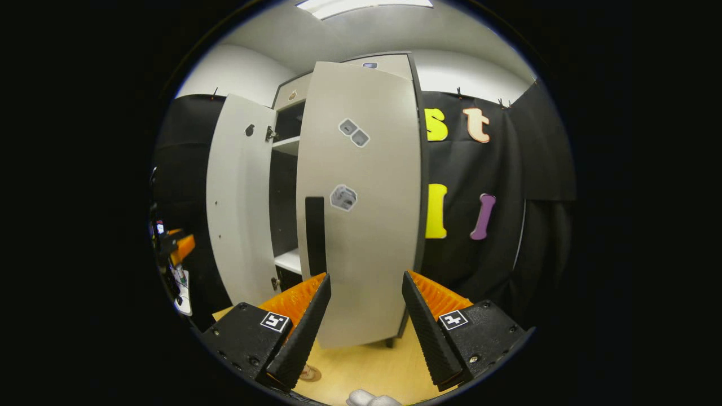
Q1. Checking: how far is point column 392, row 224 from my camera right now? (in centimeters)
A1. 31.3 centimeters

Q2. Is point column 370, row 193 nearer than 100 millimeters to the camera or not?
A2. nope

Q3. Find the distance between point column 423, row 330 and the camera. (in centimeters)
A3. 7.6 centimeters

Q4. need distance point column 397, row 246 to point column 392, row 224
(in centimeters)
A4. 5.0 centimeters

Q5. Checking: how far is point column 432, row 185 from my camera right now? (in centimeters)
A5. 73.6 centimeters

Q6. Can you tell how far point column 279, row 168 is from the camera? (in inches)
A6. 20.2 inches

